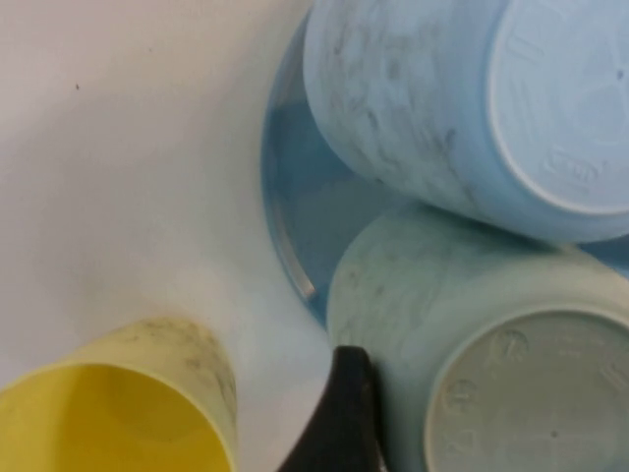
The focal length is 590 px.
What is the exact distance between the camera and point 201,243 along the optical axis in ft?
0.833

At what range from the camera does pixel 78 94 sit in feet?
0.811

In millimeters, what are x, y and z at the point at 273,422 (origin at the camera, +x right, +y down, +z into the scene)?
(-16, 78, 262)

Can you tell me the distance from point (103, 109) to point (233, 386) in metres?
0.127

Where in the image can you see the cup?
(472,325)

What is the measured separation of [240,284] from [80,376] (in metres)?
0.072

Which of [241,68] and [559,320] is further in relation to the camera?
[241,68]

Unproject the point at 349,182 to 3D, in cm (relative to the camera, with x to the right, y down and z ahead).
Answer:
(1.6, -2.6, 25.0)

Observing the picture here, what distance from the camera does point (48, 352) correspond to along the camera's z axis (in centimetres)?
25.8

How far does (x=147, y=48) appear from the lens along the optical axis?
24.6cm

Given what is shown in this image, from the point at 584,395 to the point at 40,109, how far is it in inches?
9.09

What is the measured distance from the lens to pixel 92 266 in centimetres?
25.4

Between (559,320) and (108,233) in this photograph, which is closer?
(559,320)

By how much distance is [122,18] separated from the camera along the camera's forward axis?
0.803 ft

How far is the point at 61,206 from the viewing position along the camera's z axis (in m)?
0.252

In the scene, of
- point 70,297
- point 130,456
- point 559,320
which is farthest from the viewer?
point 70,297

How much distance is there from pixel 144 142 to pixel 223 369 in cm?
10.0

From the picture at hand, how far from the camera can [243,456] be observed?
0.864 ft
